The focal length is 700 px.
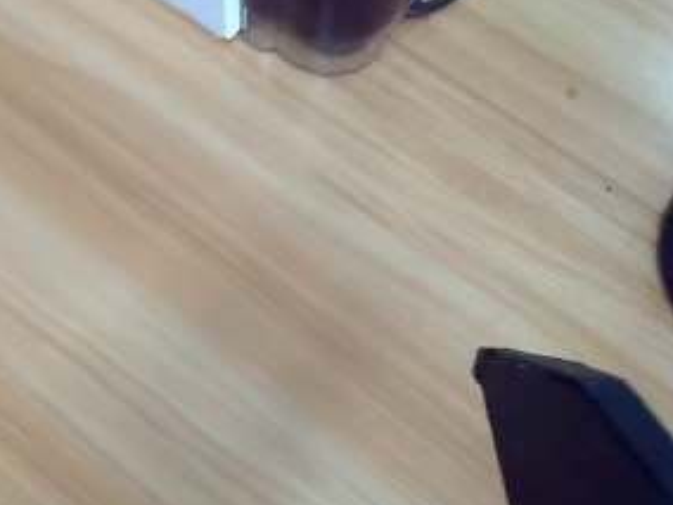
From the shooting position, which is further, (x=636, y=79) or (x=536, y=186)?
(x=636, y=79)

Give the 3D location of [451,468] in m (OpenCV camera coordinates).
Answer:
(0.055, 0.101, 0.333)

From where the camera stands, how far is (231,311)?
0.346 meters

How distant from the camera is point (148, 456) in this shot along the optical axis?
1.034 ft

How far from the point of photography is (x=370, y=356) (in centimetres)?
34.8

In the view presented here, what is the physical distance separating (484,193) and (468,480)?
144 millimetres

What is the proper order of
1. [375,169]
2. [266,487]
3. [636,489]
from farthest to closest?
1. [375,169]
2. [266,487]
3. [636,489]

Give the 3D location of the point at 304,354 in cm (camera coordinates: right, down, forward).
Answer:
(-1.5, 4.9, 34.4)

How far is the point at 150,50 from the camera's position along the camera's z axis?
39.2 cm

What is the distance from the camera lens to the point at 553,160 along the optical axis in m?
0.397

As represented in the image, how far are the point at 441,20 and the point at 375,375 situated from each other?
7.67 inches

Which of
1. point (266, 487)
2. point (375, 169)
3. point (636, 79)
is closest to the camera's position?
point (266, 487)

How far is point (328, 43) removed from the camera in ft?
1.235

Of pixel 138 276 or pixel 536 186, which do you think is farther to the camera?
pixel 536 186

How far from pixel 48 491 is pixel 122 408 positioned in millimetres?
53

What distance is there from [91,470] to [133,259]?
10.8cm

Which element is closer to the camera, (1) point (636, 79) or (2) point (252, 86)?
(2) point (252, 86)

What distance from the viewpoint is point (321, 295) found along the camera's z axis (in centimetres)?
35.6

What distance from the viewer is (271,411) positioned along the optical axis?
0.331m

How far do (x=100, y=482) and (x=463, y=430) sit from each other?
0.174 metres

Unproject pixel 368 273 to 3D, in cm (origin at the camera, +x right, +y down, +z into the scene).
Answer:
(1.6, 1.1, 36.3)

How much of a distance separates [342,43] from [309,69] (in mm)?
27

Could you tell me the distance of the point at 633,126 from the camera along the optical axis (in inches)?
16.08
